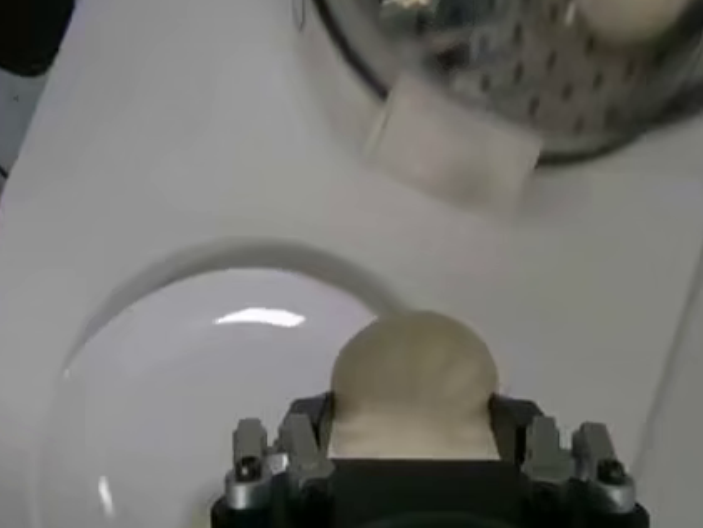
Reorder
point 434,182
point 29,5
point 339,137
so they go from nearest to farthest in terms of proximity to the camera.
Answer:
point 434,182 < point 339,137 < point 29,5

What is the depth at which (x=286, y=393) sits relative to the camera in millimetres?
455

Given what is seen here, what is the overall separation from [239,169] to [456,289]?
212 mm

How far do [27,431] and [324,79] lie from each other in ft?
1.206

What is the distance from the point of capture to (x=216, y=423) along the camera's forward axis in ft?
1.472

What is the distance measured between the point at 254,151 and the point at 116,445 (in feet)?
0.848

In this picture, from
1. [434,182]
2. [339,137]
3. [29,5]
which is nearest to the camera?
[434,182]

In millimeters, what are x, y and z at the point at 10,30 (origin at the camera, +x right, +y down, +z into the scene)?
(-503, -344, 845)

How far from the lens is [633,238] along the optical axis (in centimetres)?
50.3

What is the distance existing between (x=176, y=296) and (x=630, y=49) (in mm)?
363

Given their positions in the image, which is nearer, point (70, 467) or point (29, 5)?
point (70, 467)

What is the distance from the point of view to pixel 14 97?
902 mm

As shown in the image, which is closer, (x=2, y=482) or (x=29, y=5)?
(x=2, y=482)

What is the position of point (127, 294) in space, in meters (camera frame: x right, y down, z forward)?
(-0.177, 0.025, 0.446)

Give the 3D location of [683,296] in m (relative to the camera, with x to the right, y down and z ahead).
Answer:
(0.323, 0.031, 0.508)

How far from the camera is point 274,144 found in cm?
46.2

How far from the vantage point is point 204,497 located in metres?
0.447

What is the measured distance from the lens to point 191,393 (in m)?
0.445

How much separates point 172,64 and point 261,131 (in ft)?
0.284

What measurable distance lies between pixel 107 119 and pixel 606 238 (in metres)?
0.445

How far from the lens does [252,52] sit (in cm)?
46.1

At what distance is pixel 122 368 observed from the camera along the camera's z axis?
1.415 ft
